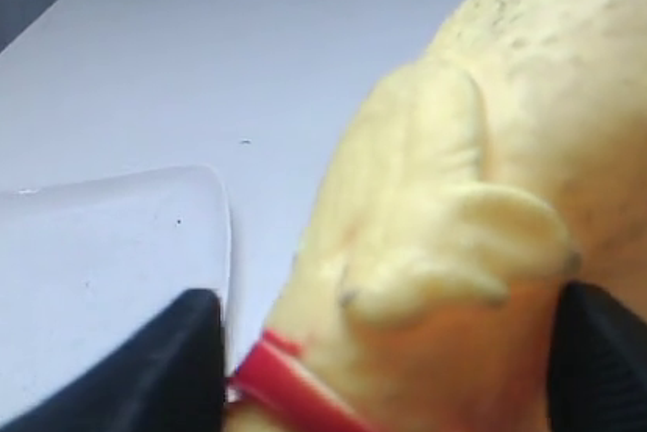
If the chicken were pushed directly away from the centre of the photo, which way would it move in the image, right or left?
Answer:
right
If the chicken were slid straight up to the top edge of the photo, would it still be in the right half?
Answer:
yes
